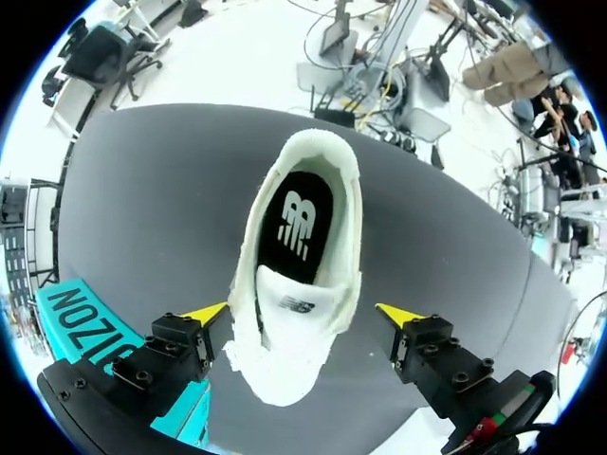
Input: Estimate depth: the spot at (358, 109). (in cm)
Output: Around 83.4 cm.
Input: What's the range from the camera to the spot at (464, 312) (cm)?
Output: Around 22.0 cm.
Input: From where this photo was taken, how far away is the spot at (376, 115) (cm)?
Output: Around 82.7 cm.
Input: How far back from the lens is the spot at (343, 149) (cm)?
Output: Around 11.1 cm.
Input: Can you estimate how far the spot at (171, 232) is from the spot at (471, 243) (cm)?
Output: Around 42.2 cm.
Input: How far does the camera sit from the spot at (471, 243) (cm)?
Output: Around 21.9 cm.
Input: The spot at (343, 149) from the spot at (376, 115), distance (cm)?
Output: Around 95.4 cm.
